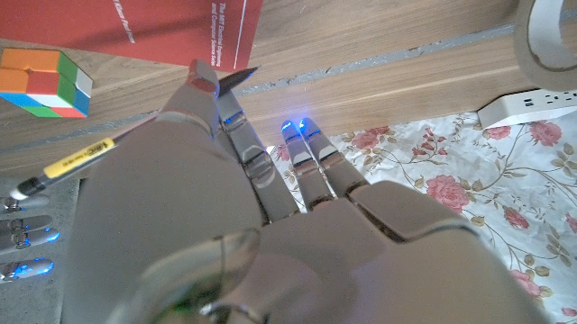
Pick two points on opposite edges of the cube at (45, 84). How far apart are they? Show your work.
True size ≈ 7.3 cm
Opposite edges: (43, 116), (48, 50)
Apparent size = √((48 - 43)² + (116 - 50)²) = 66 px
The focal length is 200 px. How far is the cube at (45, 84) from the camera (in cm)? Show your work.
Depth = focal length · true size / apparent size = 200 · 7.3 / 66 = 22.1 cm
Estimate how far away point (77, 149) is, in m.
0.474
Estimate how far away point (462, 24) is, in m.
0.237
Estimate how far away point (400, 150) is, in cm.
48.1
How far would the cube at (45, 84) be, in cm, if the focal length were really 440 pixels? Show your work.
Depth = focal length · true size / apparent size = 440 · 7.3 / 66 = 48.7 cm
